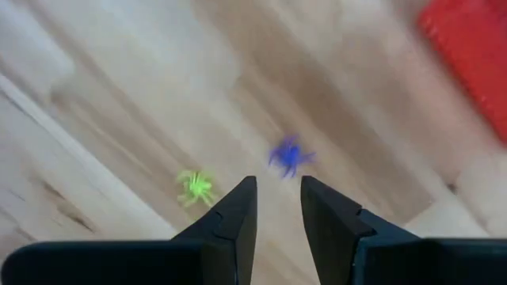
Tell me if the fingertips are on the left or right side of the purple spider at (289, 155) as seen in the image. -> Left
Is the yellow-green spider at (194, 188) within a 0.24 meters straight-line reach from the fingertips of the gripper? -> Yep
